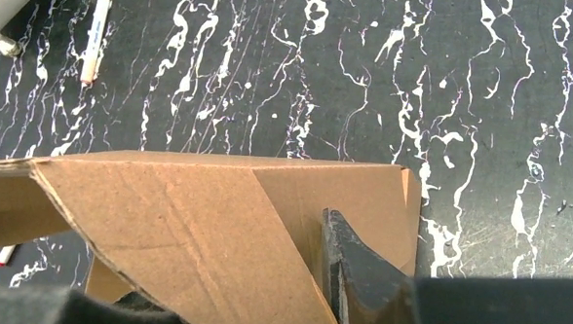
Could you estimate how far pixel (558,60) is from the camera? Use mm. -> 310 millimetres
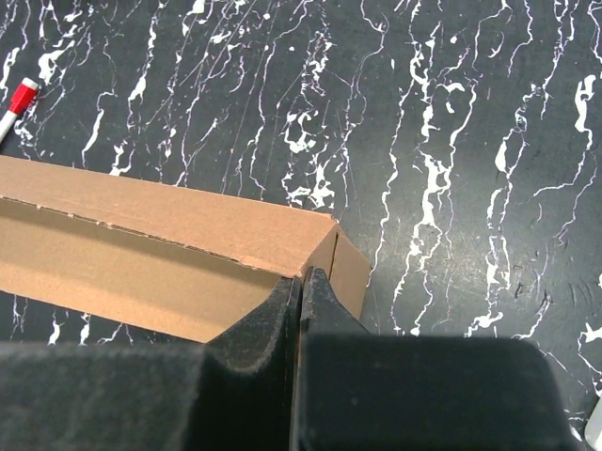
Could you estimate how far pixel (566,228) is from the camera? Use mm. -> 319 millimetres
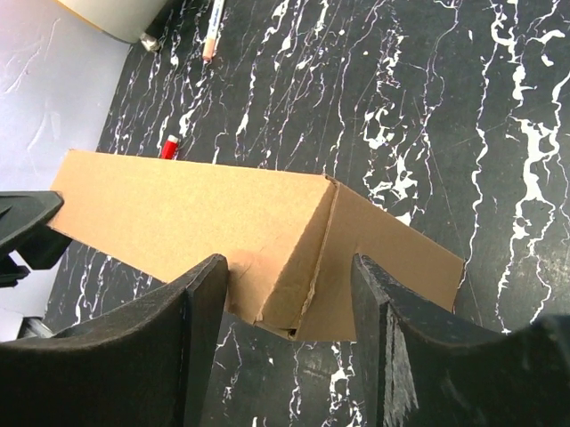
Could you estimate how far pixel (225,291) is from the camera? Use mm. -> 147 millimetres
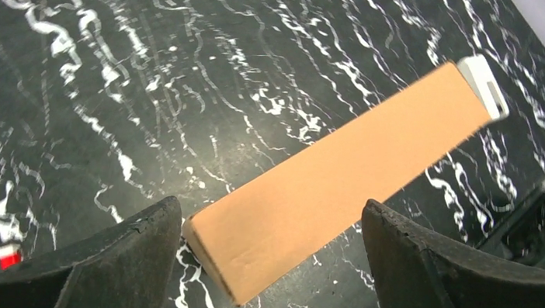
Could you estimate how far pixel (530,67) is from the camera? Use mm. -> 590 millimetres
